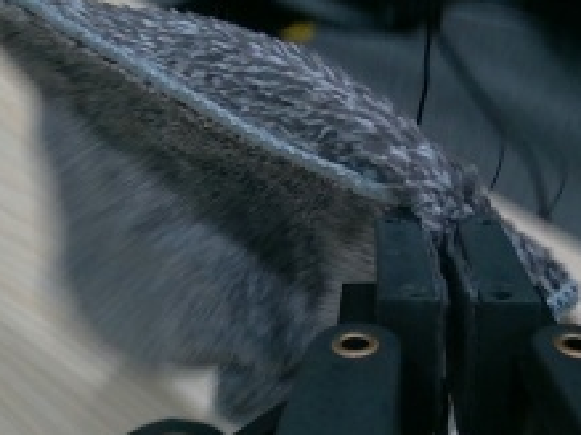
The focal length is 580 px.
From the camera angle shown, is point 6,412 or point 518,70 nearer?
point 6,412

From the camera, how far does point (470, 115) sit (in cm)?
155.3

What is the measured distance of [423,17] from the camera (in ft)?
5.940

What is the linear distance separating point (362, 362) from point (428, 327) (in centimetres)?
1.3

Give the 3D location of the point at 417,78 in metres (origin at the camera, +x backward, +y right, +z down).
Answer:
(-1.649, 0.374, -0.408)

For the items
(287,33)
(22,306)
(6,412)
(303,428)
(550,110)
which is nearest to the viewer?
(303,428)

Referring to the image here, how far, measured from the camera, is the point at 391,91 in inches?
62.79

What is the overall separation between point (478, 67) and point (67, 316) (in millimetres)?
1605

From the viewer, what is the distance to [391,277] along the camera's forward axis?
78mm

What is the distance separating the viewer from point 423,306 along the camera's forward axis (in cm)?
7.3

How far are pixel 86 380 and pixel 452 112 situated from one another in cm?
138.9

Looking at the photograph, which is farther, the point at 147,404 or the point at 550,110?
the point at 550,110

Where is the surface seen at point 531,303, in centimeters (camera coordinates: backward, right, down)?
(-7.0, 3.1, 1.1)

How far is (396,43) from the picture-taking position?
69.21 inches

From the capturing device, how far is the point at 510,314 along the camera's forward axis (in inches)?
2.79

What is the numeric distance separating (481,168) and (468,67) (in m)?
0.445

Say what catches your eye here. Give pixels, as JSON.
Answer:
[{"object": "towel", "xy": [208, 163]}]

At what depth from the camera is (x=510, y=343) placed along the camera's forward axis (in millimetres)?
72
